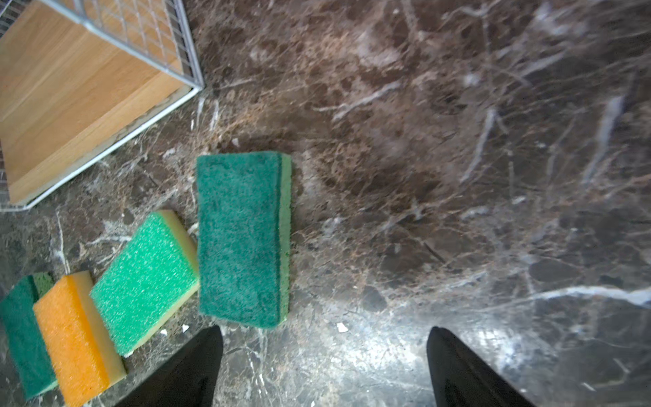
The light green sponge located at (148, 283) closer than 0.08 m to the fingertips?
nope
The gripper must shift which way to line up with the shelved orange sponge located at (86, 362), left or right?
left
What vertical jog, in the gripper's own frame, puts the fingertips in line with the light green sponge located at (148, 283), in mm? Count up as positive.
-54
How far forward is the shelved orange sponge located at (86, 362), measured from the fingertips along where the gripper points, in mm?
81
